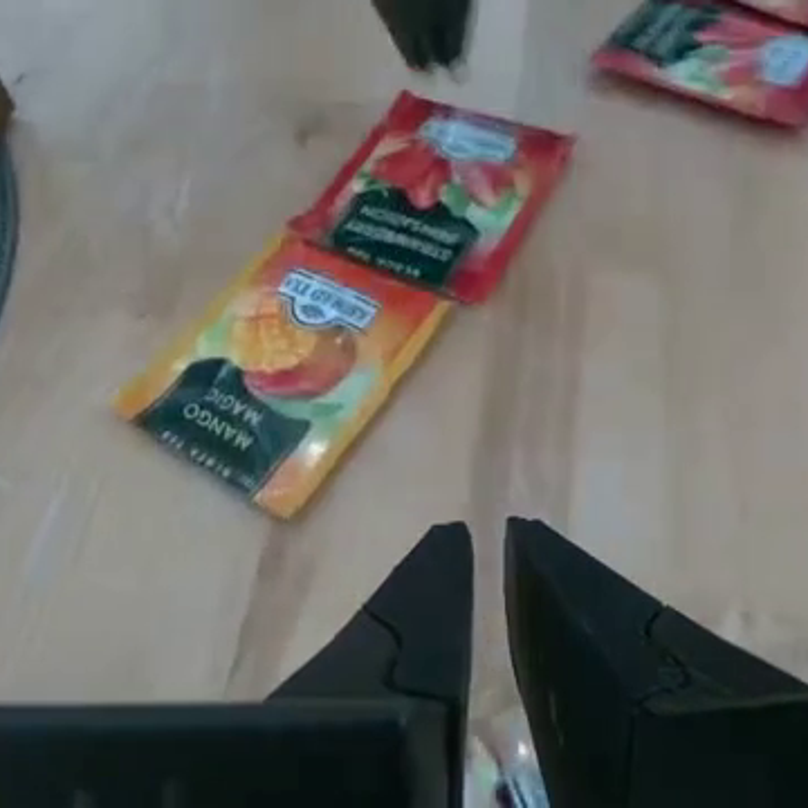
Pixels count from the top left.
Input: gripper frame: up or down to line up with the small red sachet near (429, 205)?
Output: up
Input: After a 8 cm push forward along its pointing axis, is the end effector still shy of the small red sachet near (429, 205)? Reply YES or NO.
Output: YES
